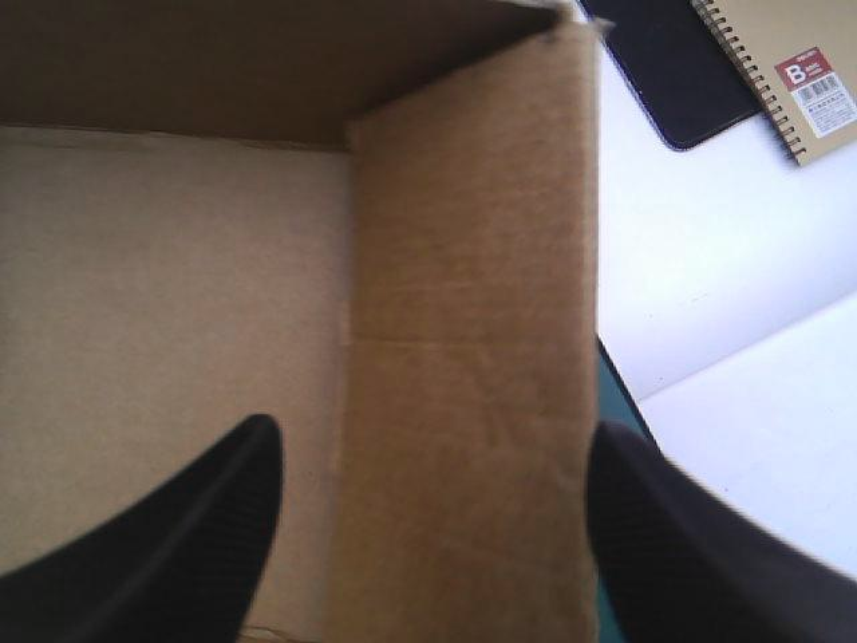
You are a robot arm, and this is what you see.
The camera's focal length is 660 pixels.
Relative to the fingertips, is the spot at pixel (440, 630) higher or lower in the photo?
lower
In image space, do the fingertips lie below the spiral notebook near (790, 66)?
yes
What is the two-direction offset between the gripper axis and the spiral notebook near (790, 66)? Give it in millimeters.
202 mm to the right and 58 mm up
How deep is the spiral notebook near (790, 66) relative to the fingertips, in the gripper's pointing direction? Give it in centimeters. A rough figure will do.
approximately 29 cm
